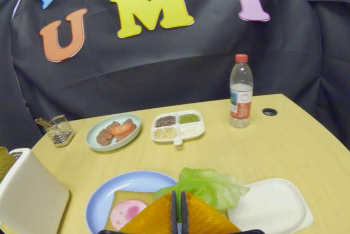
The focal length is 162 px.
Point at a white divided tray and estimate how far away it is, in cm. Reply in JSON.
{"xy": [178, 127], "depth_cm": 48.8}
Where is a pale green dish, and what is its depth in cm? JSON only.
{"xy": [112, 132], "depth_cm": 49.8}
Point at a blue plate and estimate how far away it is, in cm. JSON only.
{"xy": [109, 190], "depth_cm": 28.8}
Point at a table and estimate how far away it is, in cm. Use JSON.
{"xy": [311, 145], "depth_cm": 33.5}
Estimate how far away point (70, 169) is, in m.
0.369
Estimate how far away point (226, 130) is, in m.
0.460
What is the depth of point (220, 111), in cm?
57.6
